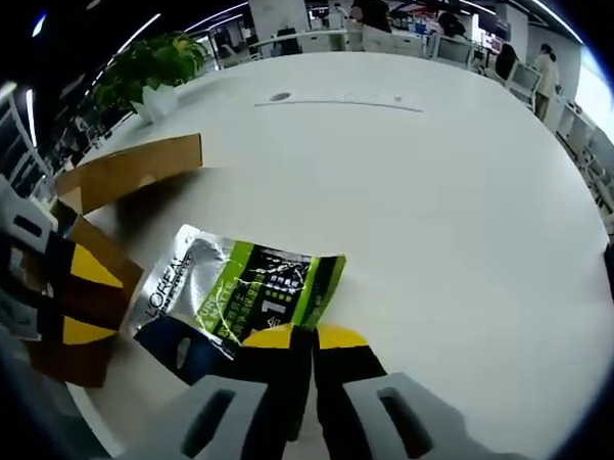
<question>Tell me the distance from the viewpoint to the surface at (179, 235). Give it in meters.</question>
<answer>Maybe 0.182 m.</answer>
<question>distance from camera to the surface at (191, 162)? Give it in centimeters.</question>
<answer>20.6 cm.</answer>
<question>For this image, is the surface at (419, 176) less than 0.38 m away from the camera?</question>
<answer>yep</answer>
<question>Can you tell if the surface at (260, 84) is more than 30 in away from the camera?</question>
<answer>nope</answer>
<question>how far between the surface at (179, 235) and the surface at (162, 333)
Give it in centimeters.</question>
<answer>Somewhere around 9.5 cm.</answer>
